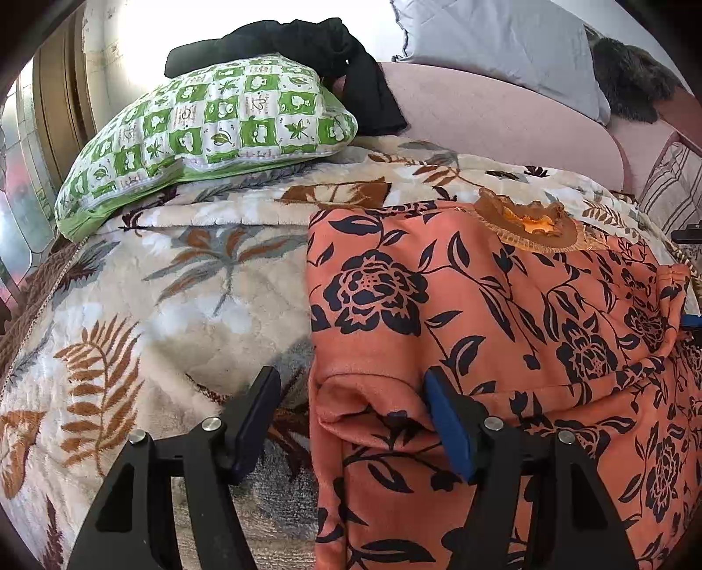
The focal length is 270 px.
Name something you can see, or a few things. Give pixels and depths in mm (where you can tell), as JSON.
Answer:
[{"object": "pink bolster", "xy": [496, 118], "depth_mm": 357}, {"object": "leaf-patterned blanket", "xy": [175, 285], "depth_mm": 202}, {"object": "black garment", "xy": [306, 48]}, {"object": "grey pillow", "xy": [504, 39]}, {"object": "green-and-white checked pillow", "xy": [210, 127], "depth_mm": 247}]

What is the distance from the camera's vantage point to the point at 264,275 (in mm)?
209

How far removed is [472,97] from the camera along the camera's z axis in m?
0.349

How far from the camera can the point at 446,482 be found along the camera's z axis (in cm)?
9.6

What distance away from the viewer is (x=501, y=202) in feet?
0.866

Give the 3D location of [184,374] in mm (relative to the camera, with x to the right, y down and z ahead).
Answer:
(-100, 44, 136)

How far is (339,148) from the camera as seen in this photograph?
12.37 inches

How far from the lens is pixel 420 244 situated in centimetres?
18.6

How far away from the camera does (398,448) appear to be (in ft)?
0.349

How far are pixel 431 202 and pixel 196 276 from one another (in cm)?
23.8

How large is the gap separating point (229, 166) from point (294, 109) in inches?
4.45

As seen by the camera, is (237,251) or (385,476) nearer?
(385,476)

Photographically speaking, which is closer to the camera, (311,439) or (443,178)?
(311,439)

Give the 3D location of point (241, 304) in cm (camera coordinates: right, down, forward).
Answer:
(-8.0, 0.2, 18.7)

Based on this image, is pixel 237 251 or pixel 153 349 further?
pixel 237 251

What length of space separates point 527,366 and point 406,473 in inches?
3.52

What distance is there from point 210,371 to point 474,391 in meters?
0.152

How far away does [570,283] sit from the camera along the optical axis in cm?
17.9
